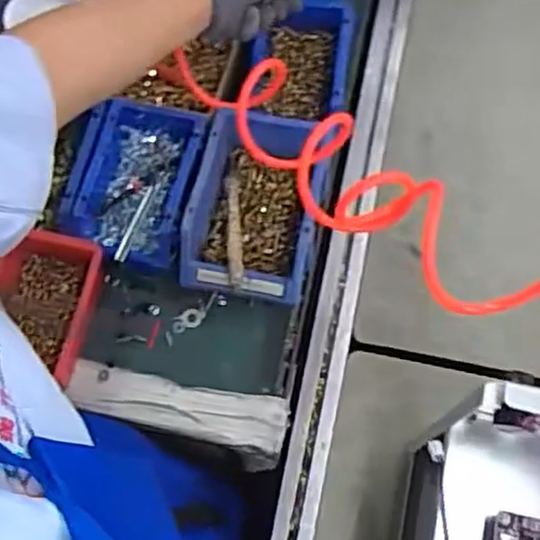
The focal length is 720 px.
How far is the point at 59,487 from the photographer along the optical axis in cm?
30.8

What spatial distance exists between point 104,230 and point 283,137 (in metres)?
0.21

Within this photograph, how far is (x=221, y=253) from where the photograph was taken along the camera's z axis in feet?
2.43

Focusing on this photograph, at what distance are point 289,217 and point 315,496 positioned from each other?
28.2 centimetres

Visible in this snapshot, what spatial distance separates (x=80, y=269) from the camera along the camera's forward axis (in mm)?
735

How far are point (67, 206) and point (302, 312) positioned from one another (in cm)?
25.7

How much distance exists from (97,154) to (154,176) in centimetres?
6.2

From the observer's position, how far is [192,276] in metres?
0.70

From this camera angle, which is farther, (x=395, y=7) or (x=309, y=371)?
(x=395, y=7)

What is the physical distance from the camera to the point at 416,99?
861 millimetres

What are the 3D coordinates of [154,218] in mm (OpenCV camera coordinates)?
(-120, -54, 744)

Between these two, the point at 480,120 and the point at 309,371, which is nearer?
the point at 309,371

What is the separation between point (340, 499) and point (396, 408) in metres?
0.10

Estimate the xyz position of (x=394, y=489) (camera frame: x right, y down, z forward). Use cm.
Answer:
(12.1, 21.3, 69.5)

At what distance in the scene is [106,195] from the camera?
74.7cm

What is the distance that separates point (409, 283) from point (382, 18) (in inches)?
13.84

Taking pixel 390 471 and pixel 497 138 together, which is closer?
pixel 390 471

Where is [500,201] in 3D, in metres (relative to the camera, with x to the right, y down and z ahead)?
(0.256, -0.076, 0.798)

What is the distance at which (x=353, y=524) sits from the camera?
688 mm

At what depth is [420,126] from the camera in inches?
33.17

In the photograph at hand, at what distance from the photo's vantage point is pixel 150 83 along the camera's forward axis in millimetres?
767
